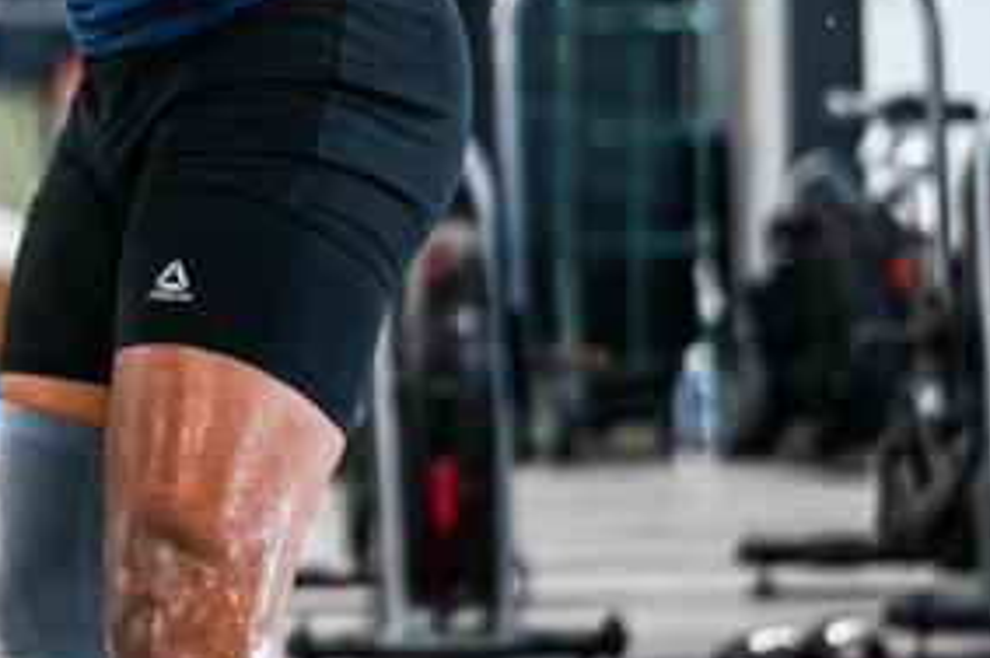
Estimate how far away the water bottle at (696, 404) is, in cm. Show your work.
Endpoints: (699, 331), (699, 460)
Real size ~ 33.2 cm
Apparent size = 460 - 331 = 129 px
Focal length ~ 4140 px
Depth = focal length * real size / apparent size = 4140 * 33.2 / 129 = 1065.5 cm
